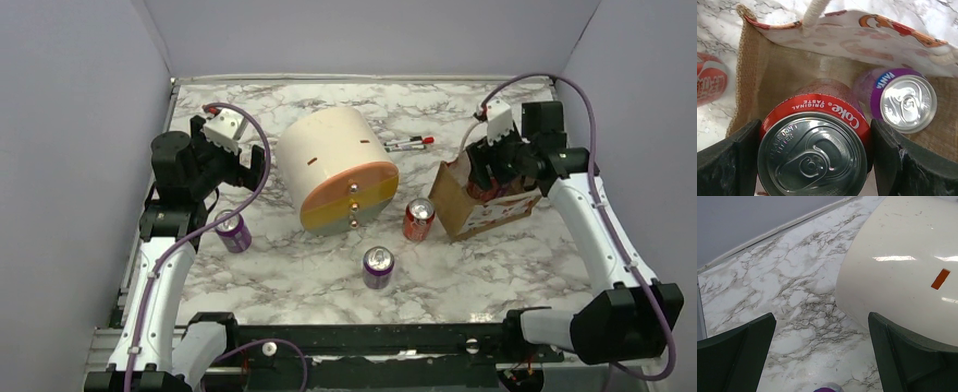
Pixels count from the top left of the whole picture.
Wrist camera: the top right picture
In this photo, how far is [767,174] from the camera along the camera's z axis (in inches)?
4.56

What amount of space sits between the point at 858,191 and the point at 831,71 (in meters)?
0.21

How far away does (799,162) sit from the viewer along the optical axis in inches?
4.40

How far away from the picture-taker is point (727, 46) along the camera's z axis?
1.004 ft

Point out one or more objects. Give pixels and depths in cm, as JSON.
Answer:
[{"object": "Coke can", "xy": [813, 156], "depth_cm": 11.2}, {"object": "purple Fanta can", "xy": [907, 100], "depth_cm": 22.1}]

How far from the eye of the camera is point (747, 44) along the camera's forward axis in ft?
0.54

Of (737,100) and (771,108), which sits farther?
(771,108)

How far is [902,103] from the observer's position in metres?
0.22

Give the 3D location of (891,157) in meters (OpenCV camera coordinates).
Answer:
(0.027, 0.024, 0.099)

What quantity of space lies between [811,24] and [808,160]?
92mm

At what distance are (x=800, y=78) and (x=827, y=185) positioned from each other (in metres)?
0.22

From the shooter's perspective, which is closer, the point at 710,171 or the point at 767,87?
the point at 710,171

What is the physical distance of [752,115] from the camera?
21.7cm

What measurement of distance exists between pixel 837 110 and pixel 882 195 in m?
0.05

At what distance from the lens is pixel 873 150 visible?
131 millimetres

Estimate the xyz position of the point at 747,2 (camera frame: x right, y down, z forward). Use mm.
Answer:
(-101, -121, 301)

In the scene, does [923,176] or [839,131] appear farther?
[839,131]

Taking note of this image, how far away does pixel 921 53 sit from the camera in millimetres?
210
